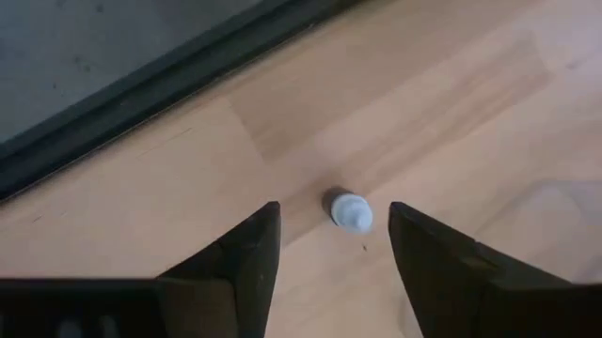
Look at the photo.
Estimate how much forward motion is left before the fingertips draw even with the tiny food coloring bottle at x=350, y=211. Answer in a sentence.
=> The forward offset of the tiny food coloring bottle at x=350, y=211 from the gripper's fingertips along the gripper's pointing direction is 38 mm.
Is the target, the tiny food coloring bottle at x=350, y=211, left or right of where the fingers are? Answer in a sentence.
=> To bring the tool in line with the tiny food coloring bottle at x=350, y=211, nudge it right.
